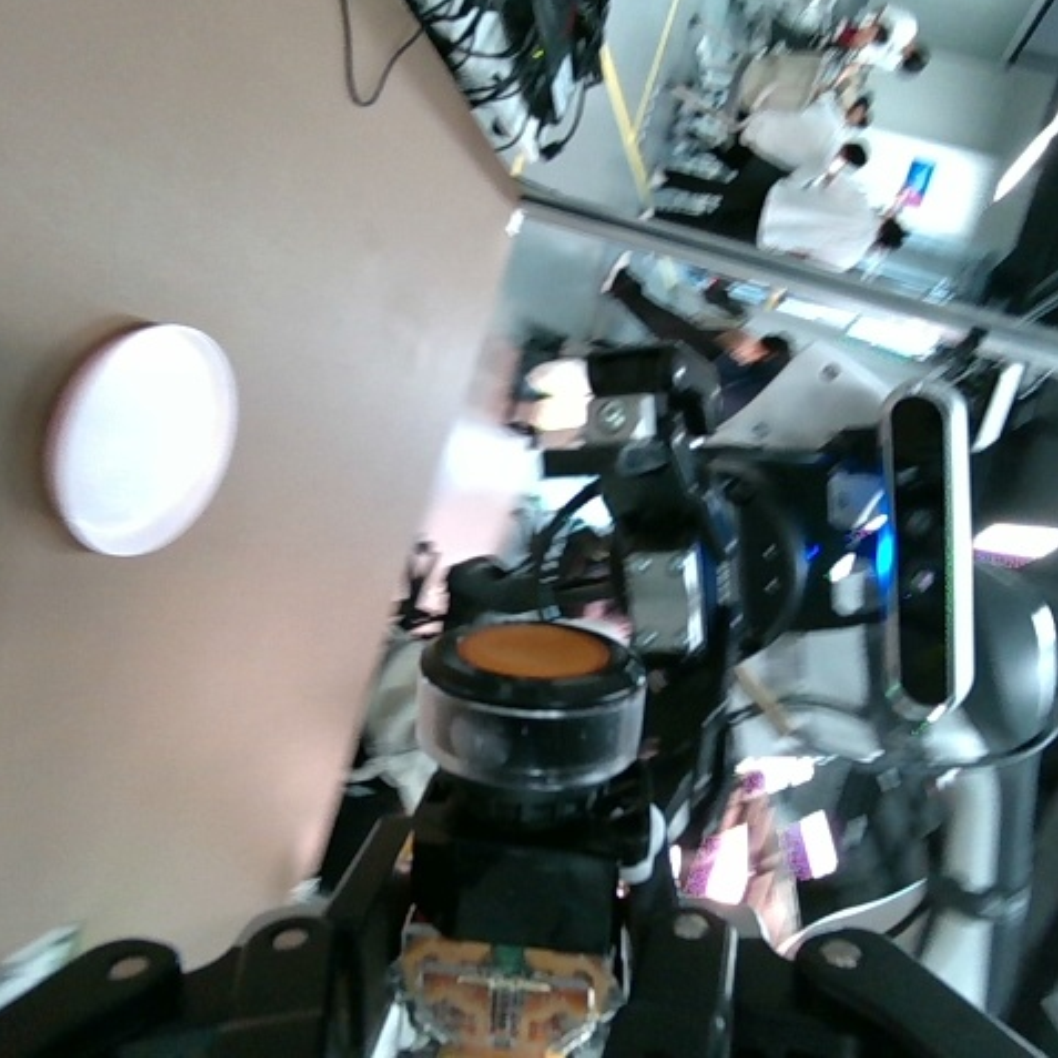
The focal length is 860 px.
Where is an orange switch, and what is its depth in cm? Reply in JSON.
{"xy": [529, 735], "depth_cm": 12.0}
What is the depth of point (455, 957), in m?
0.126
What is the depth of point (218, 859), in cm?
105.5
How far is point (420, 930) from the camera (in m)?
0.128
